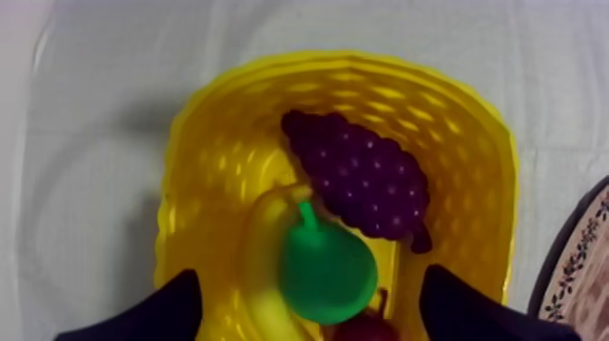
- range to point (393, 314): 254 mm
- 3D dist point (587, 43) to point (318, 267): 367 mm
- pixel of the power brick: No power brick visible
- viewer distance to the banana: 252 mm
